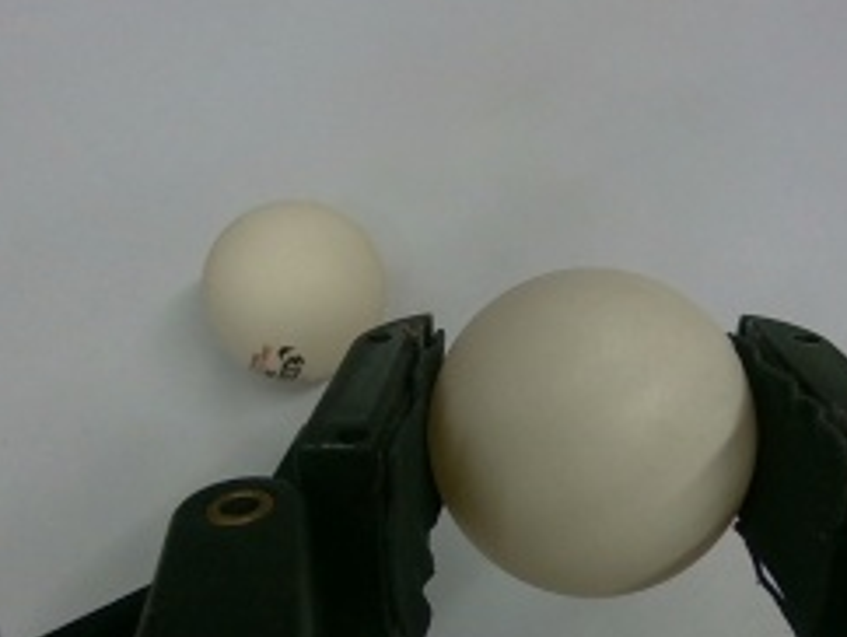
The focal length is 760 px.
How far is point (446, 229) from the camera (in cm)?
20.5
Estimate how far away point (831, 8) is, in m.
0.256
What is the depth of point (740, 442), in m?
0.086
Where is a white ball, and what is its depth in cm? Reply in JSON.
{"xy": [593, 418], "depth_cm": 8.0}
